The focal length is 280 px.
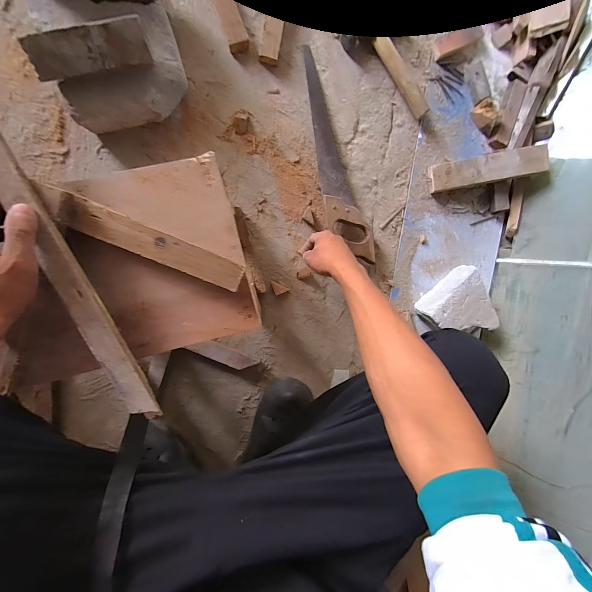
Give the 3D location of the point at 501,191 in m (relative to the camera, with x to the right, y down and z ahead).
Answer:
(0.436, -0.221, 0.588)

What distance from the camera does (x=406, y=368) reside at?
0.904 feet

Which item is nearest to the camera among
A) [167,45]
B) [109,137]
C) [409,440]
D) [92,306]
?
[409,440]

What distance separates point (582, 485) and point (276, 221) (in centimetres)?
77.5

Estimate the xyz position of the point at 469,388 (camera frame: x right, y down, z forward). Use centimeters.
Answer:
(19.2, 10.2, 30.8)

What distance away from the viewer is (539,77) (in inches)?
21.00

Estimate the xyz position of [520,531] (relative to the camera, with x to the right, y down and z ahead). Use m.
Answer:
(0.137, 0.144, 0.170)

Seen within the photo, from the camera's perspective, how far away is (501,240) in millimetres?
609

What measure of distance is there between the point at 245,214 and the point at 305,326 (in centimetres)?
26.4

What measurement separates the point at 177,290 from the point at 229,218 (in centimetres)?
11.2

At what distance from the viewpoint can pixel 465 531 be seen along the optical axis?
182mm

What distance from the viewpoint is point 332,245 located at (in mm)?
434

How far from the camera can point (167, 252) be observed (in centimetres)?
32.5

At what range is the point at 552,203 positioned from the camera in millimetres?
557

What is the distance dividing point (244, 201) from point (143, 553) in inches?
21.05

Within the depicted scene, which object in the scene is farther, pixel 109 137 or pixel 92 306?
pixel 109 137

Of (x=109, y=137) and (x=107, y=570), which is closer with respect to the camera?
(x=107, y=570)

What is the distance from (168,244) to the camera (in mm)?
325

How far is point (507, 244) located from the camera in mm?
605

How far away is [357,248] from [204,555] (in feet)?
1.645

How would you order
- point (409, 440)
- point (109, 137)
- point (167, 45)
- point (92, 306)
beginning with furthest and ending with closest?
point (109, 137)
point (167, 45)
point (92, 306)
point (409, 440)

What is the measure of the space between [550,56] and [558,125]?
12.3cm

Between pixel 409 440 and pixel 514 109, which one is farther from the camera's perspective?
pixel 514 109
